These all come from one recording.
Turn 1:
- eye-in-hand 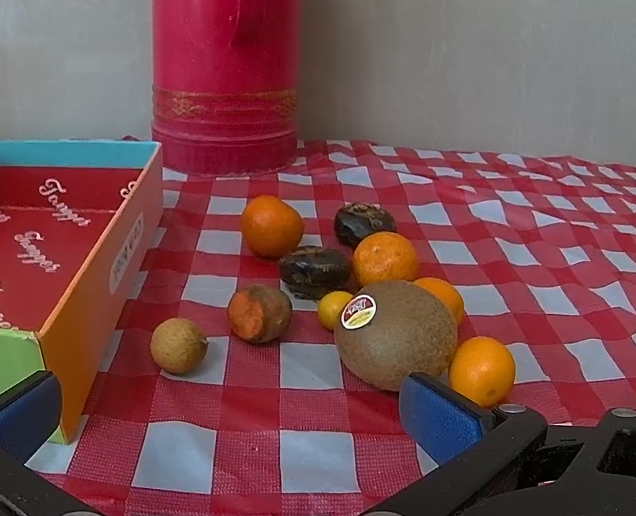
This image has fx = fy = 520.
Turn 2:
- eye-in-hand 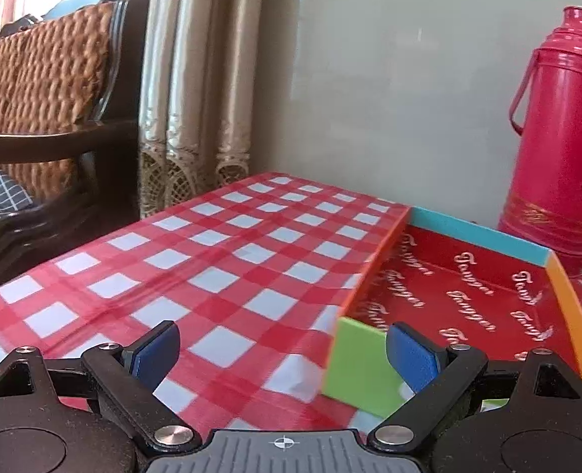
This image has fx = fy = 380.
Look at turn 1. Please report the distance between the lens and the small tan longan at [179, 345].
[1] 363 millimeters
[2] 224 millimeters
2
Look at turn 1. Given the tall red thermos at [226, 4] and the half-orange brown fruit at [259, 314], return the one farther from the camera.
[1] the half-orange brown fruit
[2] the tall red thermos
2
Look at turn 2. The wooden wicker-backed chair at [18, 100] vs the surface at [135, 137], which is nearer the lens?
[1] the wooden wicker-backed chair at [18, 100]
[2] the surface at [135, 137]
2
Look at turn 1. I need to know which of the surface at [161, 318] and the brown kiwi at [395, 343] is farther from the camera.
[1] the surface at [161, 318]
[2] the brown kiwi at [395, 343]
1
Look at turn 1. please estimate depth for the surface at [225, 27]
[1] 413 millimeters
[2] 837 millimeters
1
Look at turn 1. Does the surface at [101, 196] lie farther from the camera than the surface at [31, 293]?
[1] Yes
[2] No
1
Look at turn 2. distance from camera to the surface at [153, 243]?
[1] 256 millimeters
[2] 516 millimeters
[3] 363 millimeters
3
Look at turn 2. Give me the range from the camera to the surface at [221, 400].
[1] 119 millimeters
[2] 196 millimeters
2
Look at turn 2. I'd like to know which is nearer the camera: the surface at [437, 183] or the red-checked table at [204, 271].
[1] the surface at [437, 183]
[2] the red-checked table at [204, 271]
2
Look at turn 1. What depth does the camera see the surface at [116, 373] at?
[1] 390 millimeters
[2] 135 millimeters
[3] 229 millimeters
3
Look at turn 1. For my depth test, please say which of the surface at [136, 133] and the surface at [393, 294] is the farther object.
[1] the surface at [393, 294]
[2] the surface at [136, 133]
2
